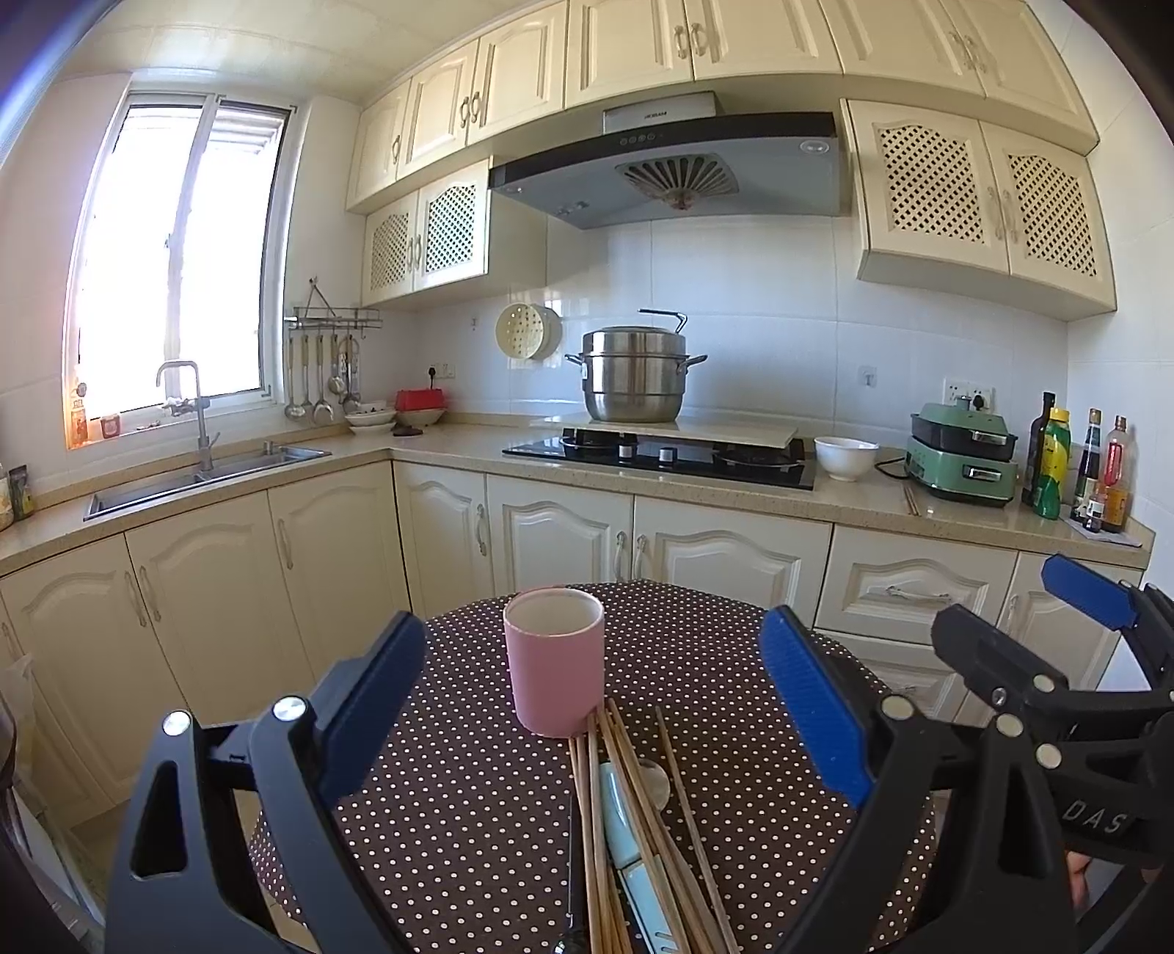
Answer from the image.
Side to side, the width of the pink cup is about 7.8 centimeters.
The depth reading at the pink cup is 32.8 centimeters.
